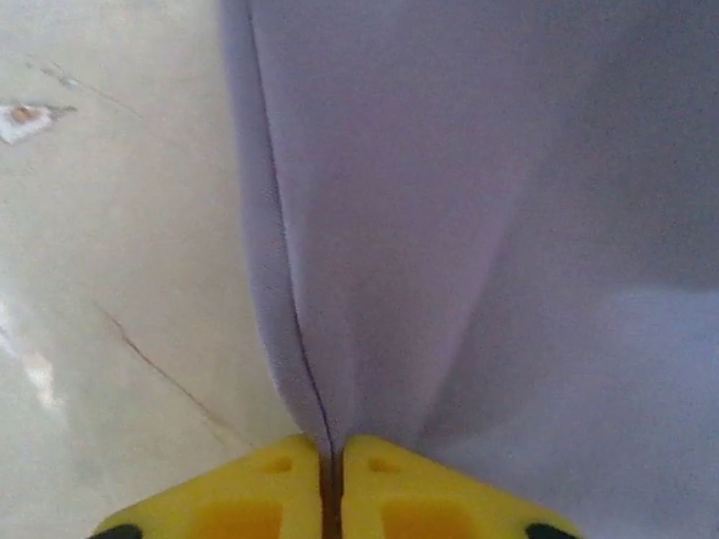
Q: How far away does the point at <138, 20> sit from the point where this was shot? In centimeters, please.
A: The depth of the point at <138, 20> is 7.6 centimeters.
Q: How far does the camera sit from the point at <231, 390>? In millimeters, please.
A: The camera sees the point at <231, 390> at a depth of 94 millimeters.
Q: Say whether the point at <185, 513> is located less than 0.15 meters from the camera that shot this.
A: Yes.
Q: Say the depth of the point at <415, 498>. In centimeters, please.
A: The point at <415, 498> lies at roughly 7.2 centimeters from the camera.
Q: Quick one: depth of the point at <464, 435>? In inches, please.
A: The point at <464, 435> appears at a camera distance of 4.2 inches.
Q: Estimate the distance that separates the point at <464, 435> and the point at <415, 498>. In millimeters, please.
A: Between the point at <464, 435> and the point at <415, 498>, the distance is 37 millimeters.
